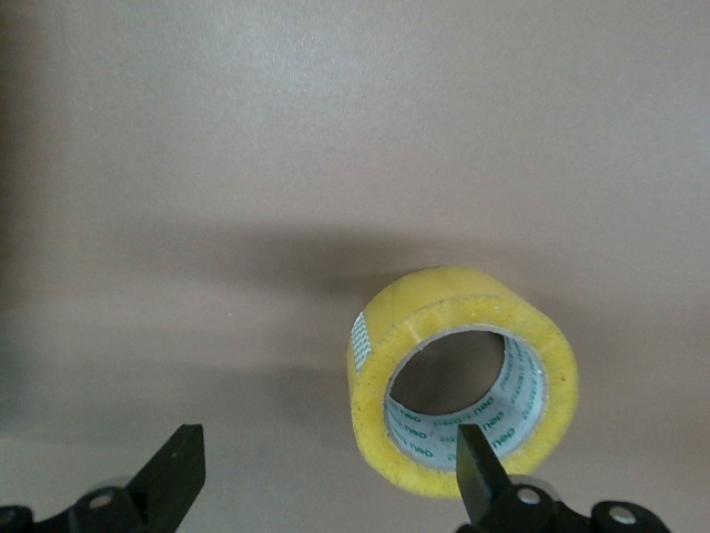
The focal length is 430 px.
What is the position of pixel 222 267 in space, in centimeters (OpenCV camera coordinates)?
(-7.1, -0.2, 22.3)

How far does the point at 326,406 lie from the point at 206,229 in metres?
0.120

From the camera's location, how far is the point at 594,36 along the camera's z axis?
208 mm

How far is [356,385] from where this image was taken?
196mm

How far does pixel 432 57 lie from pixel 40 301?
230 mm

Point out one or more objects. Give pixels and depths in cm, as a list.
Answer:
- tape (444, 305): 19.0 cm

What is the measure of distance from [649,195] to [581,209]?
0.126ft

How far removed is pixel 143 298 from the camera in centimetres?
22.3

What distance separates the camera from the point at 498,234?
0.231 m

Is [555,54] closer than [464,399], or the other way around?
[555,54]

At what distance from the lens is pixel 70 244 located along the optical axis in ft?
0.692

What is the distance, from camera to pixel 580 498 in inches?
11.10

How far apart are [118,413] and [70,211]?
0.372 feet

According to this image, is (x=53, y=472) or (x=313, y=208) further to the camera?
(x=53, y=472)

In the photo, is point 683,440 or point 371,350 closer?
point 371,350

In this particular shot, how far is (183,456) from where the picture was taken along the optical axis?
0.134 metres

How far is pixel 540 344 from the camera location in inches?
7.89

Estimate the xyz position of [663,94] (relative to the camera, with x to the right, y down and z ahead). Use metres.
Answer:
(0.156, -0.090, 0.218)
